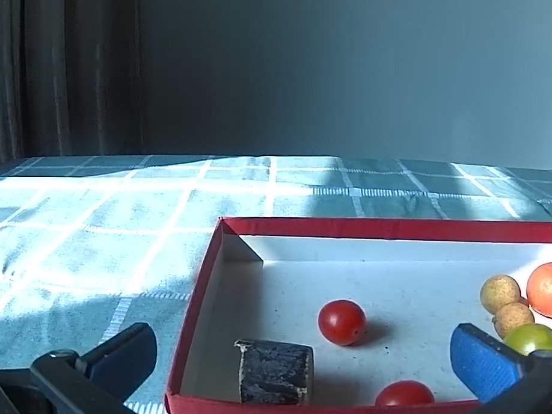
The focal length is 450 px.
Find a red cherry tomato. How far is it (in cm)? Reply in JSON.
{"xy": [341, 321], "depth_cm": 24.1}
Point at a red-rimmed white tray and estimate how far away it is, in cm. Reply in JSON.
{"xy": [268, 274], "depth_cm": 32.1}
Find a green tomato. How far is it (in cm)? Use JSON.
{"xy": [528, 337], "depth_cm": 21.3}
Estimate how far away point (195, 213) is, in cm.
42.1
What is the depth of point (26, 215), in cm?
39.3
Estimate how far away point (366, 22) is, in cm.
105.2
